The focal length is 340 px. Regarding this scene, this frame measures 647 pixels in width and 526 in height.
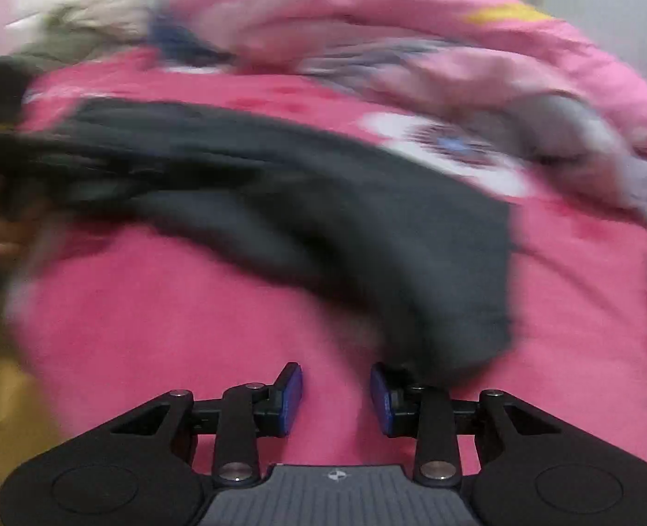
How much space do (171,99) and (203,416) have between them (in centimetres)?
53.5

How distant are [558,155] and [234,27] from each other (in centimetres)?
60.3

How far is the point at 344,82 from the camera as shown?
548 millimetres

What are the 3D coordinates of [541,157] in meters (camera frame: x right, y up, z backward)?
(0.344, 0.175, -0.457)

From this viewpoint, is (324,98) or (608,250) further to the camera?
(324,98)

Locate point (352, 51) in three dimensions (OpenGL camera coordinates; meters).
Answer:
(0.047, 0.370, -0.524)

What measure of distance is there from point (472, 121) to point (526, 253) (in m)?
0.316

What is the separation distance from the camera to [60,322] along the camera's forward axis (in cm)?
17.0

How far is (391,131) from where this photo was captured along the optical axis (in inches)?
17.64

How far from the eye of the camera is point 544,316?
0.214 m

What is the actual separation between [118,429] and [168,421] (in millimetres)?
13

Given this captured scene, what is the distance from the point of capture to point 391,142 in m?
0.417

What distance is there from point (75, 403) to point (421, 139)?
470 millimetres

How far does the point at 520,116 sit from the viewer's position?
424 millimetres

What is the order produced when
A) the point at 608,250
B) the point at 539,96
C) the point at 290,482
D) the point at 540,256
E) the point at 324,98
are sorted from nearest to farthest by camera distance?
the point at 290,482 < the point at 540,256 < the point at 608,250 < the point at 539,96 < the point at 324,98

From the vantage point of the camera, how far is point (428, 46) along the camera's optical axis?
47.2 centimetres

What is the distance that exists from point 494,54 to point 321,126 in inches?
11.37

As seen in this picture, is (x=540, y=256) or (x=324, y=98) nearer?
(x=540, y=256)

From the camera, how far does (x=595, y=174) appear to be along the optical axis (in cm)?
35.9

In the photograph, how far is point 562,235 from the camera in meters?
0.315

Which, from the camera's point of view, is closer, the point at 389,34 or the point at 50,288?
the point at 50,288

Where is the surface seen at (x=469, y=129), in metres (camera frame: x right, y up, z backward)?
(0.231, 0.218, -0.497)

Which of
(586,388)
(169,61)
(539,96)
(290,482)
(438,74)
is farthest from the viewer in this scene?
(169,61)
